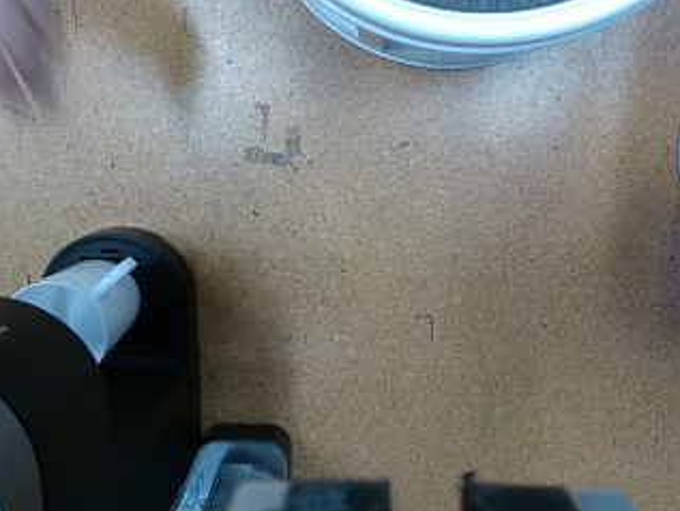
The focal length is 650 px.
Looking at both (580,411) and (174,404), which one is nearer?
(174,404)

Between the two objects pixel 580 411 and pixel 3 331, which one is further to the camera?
pixel 580 411

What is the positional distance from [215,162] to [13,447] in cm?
30.0

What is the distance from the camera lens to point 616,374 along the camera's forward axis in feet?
1.840

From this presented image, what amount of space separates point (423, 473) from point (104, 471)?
1.019ft

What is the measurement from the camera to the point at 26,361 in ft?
1.031

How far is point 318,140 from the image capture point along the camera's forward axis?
52.7 centimetres

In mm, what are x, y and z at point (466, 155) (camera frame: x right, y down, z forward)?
(102, -80, 526)

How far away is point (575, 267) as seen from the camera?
0.542 metres

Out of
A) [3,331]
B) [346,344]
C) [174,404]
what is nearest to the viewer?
[3,331]

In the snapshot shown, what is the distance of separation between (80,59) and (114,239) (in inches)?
5.62

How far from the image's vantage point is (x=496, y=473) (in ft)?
1.923

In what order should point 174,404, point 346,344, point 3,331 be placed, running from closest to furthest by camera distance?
point 3,331, point 174,404, point 346,344

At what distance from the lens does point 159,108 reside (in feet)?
1.722

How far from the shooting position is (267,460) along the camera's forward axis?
0.549m

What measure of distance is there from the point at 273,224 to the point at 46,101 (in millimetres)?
202

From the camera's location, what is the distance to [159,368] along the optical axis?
0.540m

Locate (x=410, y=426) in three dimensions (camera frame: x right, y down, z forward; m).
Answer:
(0.063, 0.151, 0.579)

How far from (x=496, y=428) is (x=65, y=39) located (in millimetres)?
477

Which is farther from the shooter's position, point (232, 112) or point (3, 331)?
point (232, 112)

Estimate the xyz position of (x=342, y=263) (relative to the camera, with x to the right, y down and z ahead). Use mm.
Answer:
(2, 6, 548)

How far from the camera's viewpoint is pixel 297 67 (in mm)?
515

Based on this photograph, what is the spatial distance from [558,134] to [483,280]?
0.431 ft
